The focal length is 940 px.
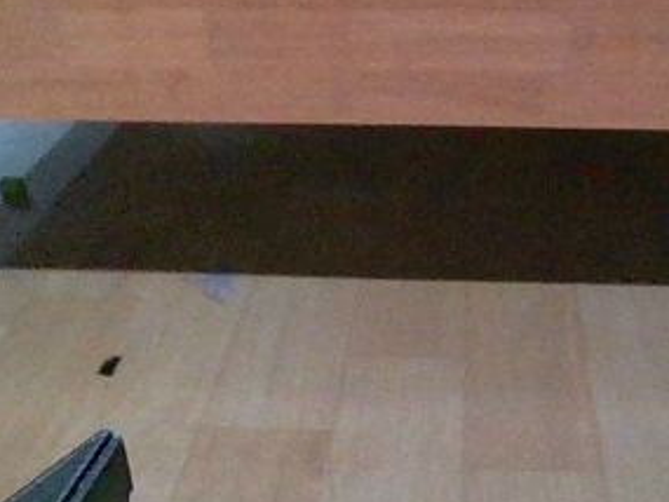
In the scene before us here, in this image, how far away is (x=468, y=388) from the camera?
3.098ft

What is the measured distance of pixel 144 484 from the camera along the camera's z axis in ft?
2.840

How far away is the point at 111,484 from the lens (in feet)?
0.326

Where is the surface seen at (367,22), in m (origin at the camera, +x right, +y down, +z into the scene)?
(0.031, -0.207, 0.849)

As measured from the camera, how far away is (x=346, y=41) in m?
0.858

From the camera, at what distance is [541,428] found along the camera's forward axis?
2.908ft

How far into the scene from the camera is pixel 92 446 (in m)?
0.100

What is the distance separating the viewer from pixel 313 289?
111.1 cm

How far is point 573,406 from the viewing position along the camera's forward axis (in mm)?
907

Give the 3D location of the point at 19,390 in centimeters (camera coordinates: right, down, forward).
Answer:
(-31.9, 14.3, 99.7)

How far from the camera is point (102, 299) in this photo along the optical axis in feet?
3.711
